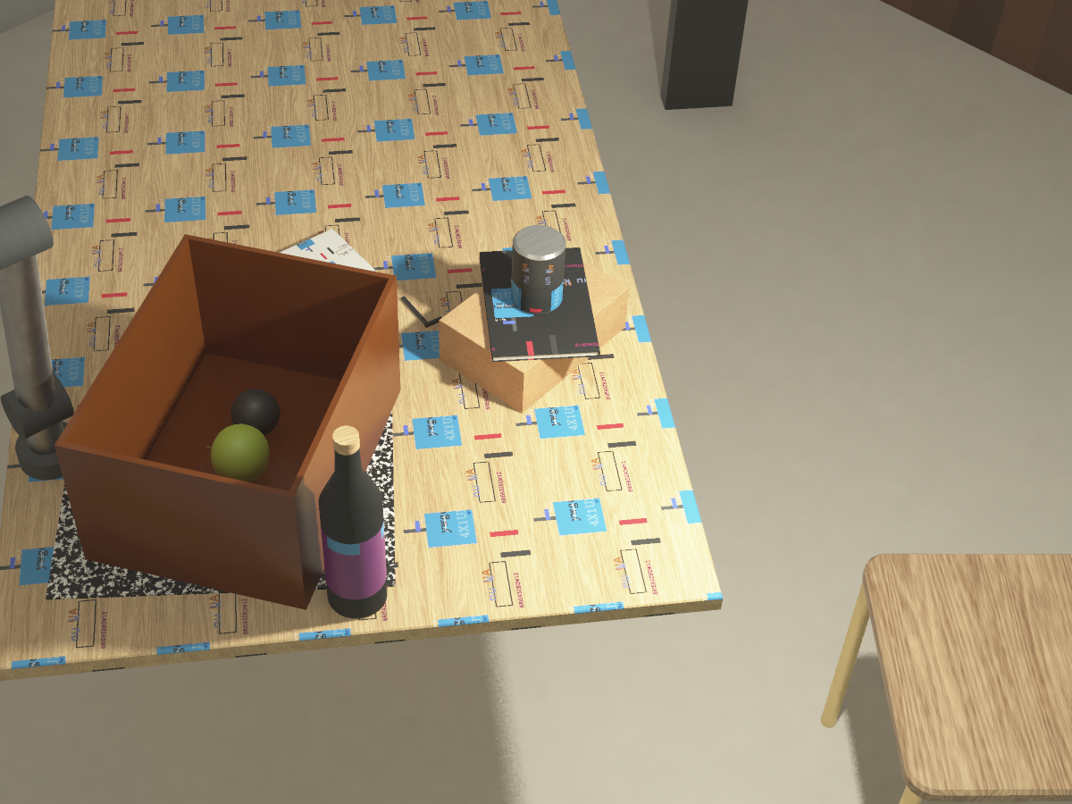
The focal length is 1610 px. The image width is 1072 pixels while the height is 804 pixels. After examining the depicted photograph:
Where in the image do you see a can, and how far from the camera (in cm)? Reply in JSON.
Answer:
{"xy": [538, 269], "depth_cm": 222.1}

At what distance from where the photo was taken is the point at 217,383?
2292 millimetres

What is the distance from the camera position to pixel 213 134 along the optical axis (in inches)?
106.12

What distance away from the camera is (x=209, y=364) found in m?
2.317

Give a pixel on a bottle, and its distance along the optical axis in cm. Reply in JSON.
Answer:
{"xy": [353, 532], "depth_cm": 190.0}

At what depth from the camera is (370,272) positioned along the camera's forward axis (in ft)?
7.030

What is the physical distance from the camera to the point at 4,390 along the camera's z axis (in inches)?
134.35

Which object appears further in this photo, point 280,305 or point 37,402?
point 280,305

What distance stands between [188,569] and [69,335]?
0.510 m

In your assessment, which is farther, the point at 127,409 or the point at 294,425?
the point at 294,425

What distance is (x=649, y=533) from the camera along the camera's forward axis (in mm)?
2139

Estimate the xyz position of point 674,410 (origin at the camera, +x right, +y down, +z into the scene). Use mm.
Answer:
(295, 18, 3444)

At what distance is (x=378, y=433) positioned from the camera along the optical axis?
2.220 metres

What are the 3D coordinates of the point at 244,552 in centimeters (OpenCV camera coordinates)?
(-35.8, 18.5, 197.4)

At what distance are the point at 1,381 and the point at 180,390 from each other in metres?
1.332

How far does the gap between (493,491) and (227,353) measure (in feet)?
1.496

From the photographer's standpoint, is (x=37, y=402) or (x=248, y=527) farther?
(x=37, y=402)

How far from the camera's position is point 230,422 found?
7.356ft

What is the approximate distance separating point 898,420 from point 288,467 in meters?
1.682
